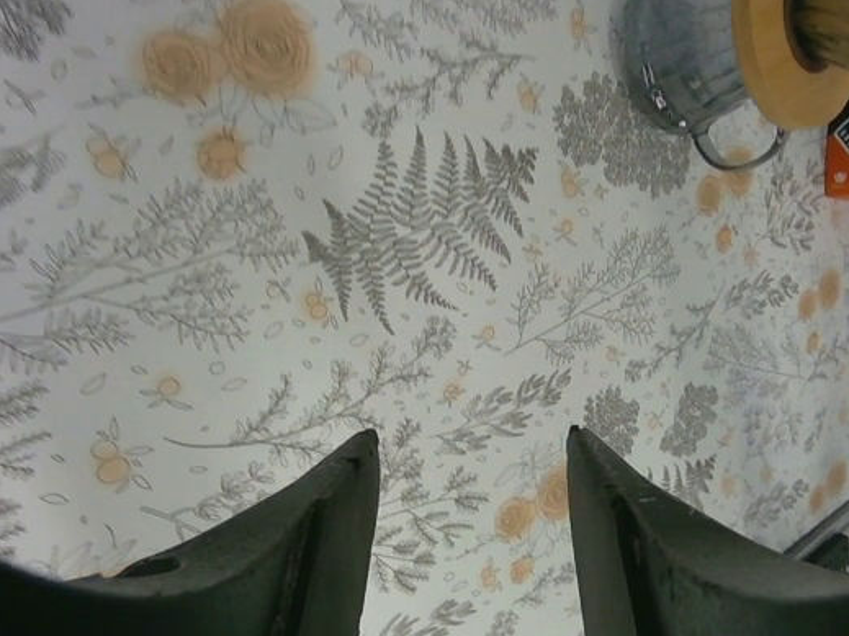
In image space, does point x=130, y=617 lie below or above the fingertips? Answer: Below.
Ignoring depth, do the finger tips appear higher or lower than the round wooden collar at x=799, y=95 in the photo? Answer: Lower.
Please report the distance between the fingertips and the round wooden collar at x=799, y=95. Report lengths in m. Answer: Approximately 0.32m.
